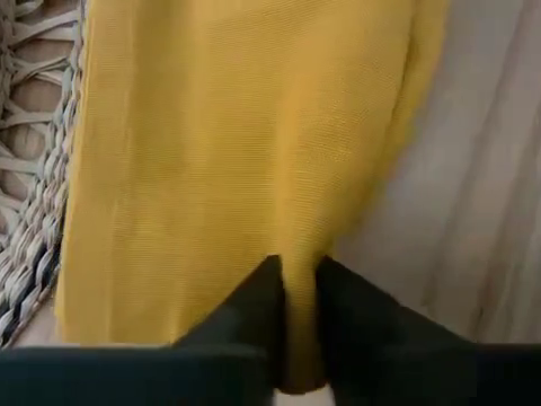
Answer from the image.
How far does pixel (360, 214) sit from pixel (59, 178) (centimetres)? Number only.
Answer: 11.2
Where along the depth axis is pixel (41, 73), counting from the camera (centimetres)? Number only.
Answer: 14.6
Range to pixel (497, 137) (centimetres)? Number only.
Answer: 10.0
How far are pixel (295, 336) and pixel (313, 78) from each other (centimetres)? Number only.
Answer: 7.2
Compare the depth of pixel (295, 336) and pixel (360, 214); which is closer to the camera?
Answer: pixel (295, 336)
